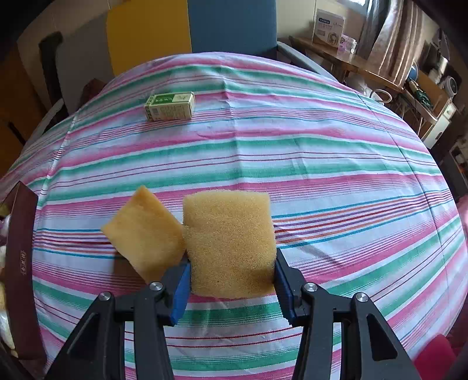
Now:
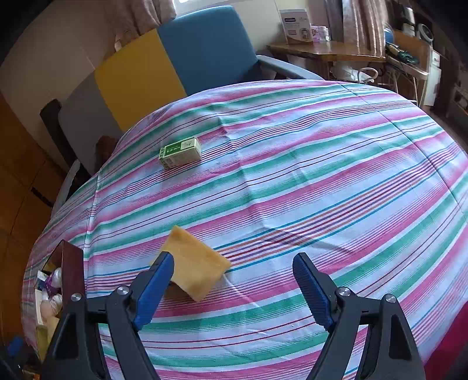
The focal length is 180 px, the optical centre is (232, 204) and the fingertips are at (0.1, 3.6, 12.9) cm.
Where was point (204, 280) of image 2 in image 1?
[166, 264]
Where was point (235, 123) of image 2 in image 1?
[239, 92]
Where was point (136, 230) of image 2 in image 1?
[98, 182]
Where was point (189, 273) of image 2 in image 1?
[147, 251]
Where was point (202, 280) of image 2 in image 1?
[163, 263]
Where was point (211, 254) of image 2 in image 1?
[179, 232]
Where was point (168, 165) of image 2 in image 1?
[153, 117]
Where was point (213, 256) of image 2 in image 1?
[181, 235]
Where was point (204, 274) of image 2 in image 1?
[165, 256]
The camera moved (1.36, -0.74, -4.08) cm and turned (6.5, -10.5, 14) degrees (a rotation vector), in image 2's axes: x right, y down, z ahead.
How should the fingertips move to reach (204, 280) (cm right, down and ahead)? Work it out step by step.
Same point in image 1: (166, 264)
Lens distortion: small
Corrected for the turn = (166, 264) rotated by (-6.5, 10.5, -14) degrees = (218, 295)
Parallax in y = 295 − 280 = 15 px
Pixels from centre = 295 − 204 = 91 px
Depth = (focal length × move down − pixels from centre × move ahead) ÷ parallax = (180 × (-0.74) − 91 × (-4.08)) ÷ 15 = (-133.2 − (-371.28)) ÷ 15 = 238.08 ÷ 15 = 15.9 cm
Right of the camera ≈ -2.6 cm
Down from the camera ≈ 7.3 cm
Offset = (right, down, depth) − fingertips = (-2.6, 7.3, 15.9) − (0.1, 3.6, 12.9) = (-2.7, 3.7, 3.0) cm
Between the fingers? no
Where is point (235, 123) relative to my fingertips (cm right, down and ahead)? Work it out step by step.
Same point in image 1: (239, 92)
Lens distortion: too large to triangulate
Depth by eye ≈ 31.9 cm
Right of the camera ≈ 0.5 cm
Down from the camera ≈ -15.5 cm
Offset = (right, down, depth) − fingertips = (0.5, -15.5, 31.9) − (0.1, 3.6, 12.9) = (0.4, -19.1, 19.0) cm
Between the fingers? no
